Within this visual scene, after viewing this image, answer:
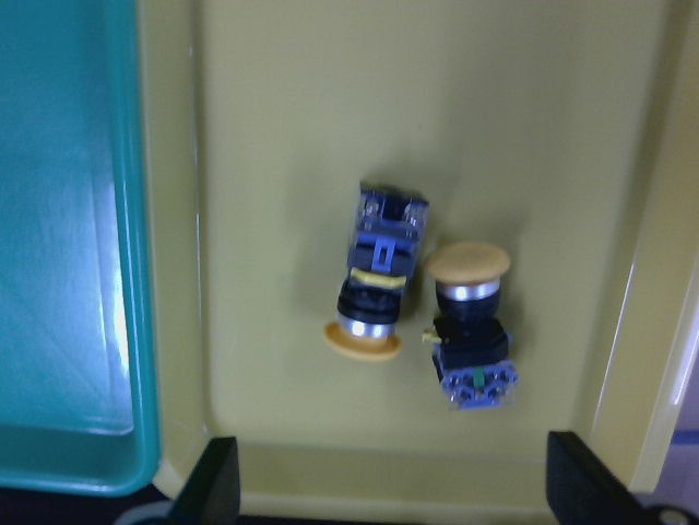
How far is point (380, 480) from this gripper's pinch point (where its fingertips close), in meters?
0.124

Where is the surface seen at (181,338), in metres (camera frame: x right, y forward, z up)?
(-0.084, 0.250, -0.037)

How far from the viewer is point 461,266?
0.221 meters

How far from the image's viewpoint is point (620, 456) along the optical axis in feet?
0.878

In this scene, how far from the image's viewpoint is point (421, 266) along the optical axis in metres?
0.250

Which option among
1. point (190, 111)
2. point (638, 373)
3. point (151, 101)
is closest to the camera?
point (151, 101)

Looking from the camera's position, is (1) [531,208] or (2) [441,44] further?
(1) [531,208]

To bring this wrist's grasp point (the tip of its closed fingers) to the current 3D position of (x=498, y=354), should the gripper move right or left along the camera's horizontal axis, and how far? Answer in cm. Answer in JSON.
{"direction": "right", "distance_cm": 5.5}

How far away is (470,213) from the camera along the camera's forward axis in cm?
24.3

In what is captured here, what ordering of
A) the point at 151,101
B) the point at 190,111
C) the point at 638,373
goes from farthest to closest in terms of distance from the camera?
the point at 638,373
the point at 190,111
the point at 151,101

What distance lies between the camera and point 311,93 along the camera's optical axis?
22.6cm

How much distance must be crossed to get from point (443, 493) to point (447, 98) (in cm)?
19.8

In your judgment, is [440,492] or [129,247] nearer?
[129,247]

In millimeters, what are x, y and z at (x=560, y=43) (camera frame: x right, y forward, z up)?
(90, 218, 94)

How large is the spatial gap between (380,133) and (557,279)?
114 mm

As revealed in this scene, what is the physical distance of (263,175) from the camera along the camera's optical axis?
237 millimetres

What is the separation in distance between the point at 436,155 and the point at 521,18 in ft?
0.219

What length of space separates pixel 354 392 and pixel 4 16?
0.778 feet

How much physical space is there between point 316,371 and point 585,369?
0.143 m

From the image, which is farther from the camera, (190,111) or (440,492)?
(440,492)

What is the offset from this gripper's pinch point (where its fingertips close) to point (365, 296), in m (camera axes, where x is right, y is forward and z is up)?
(-0.006, 0.063, 0.043)

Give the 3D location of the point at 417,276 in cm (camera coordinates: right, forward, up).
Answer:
(3.3, 25.3, -0.7)

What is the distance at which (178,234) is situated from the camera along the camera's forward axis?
0.773 ft

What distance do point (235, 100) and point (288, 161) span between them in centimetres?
3.5

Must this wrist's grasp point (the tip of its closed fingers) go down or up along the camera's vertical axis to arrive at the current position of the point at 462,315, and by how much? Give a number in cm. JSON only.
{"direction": "up", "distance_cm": 3.4}

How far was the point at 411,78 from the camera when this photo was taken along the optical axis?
0.224 meters

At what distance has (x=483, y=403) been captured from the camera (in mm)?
242
